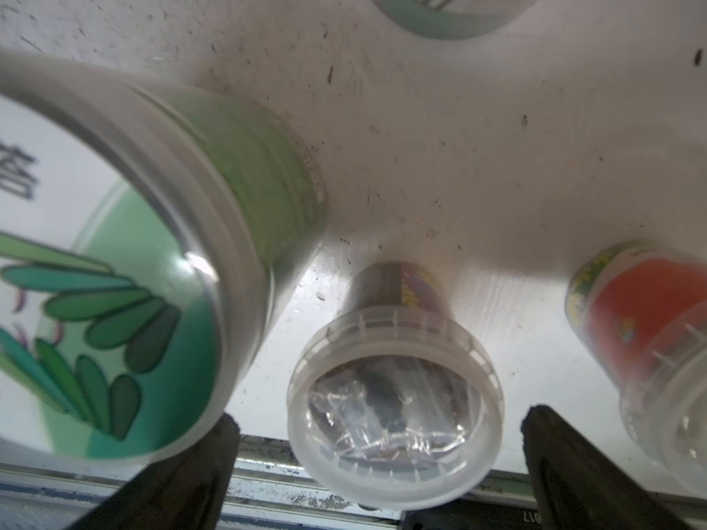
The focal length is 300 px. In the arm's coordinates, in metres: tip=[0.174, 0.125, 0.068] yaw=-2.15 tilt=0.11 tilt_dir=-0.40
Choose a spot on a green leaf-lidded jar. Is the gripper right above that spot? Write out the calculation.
Green leaf-lidded jar: at (81, 276)
Spot straight below the gripper: (375, 428)
Gap right in the image ≈ -0.050 m
Gap up in the image ≈ 0.060 m
Image right, in the arm's axes = (cos(yaw), sin(yaw)) = (cos(-2.15), sin(-2.15)) = (-0.547, -0.837)
Image up, in the arm's axes = (-sin(yaw), cos(yaw)) = (0.837, -0.547)
Move = gap right · image right + gap up · image up = -0.050 · (-0.547, -0.837) + 0.060 · (0.837, -0.547) = (0.078, 0.009) m
Goal = tip + move = (0.174, 0.125) + (0.078, 0.009) = (0.252, 0.134) m
Length of the move = √(0.078² + 0.009²) = 0.079 m
Lined up (within 0.02 m)? 0.079 ≥ 0.02, so no
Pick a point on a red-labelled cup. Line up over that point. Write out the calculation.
Red-labelled cup: at (658, 331)
Spot straight below the gripper: (375, 428)
Gap right in the image ≈ 0.090 m
Gap up in the image ≈ 0.029 m
Image right, in the arm's axes = (cos(yaw), sin(yaw)) = (cos(-2.15), sin(-2.15)) = (-0.547, -0.837)
Image up, in the arm's axes = (-sin(yaw), cos(yaw)) = (0.837, -0.547)
Move = gap right · image right + gap up · image up = 0.090 · (-0.547, -0.837) + 0.029 · (0.837, -0.547) = (-0.025, -0.091) m
Goal = tip + move = (0.174, 0.125) + (-0.025, -0.091) = (0.149, 0.034) m
Length of the move = √((-0.025)² + (-0.091)²) = 0.094 m
Lined up before moving (within 0.02 m)? 0.094 ≥ 0.02, so no
